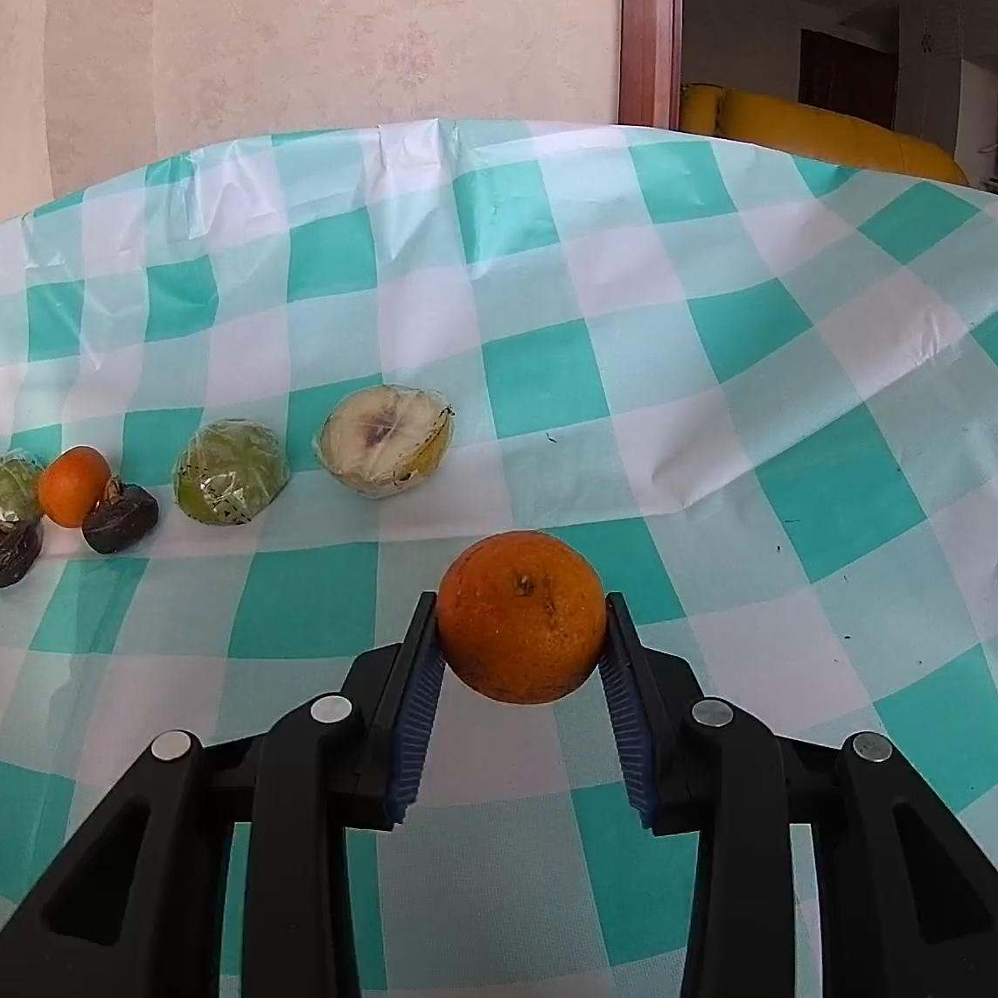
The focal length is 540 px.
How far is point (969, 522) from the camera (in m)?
0.15
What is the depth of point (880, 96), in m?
2.38
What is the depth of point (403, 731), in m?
0.08
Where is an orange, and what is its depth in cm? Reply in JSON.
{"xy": [519, 609], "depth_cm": 9.9}
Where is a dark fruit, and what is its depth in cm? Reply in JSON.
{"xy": [125, 514], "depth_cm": 20.1}
